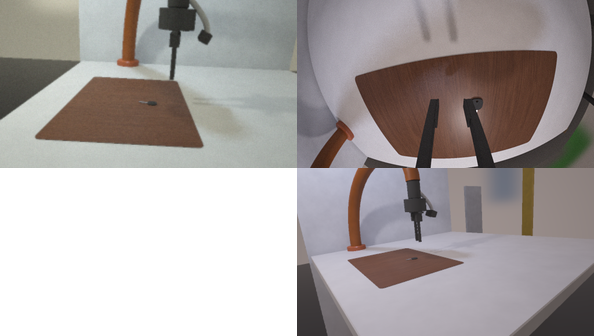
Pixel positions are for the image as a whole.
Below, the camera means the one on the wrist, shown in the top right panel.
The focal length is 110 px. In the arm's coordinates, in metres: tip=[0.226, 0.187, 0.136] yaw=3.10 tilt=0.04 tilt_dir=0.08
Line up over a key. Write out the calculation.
Key: pixel (477, 103)
Going straight down, the gripper lands at: (451, 81)
Gap right in the picture ≈ 0.044 m
Gap up in the picture ≈ -0.036 m
Picture right, in the arm's axes = (cos(yaw), sin(yaw)) = (cos(3.10), sin(3.10)) = (-0.999, 0.042)
Picture up, in the arm's axes = (-sin(yaw), cos(yaw)) = (-0.042, -0.999)
Move = gap right × picture right + gap up × picture up = 0.044 × (-0.999, 0.042) + (-0.036) × (-0.042, -0.999) = (-0.042, 0.038) m
New position = tip + move = (0.226, 0.187) + (-0.042, 0.038) = (0.184, 0.225) m
Distance to move = √((-0.042)² + 0.038²) = 0.057 m
Lined up before the move (within 0.02 m)? 0.057 ≥ 0.02, so no
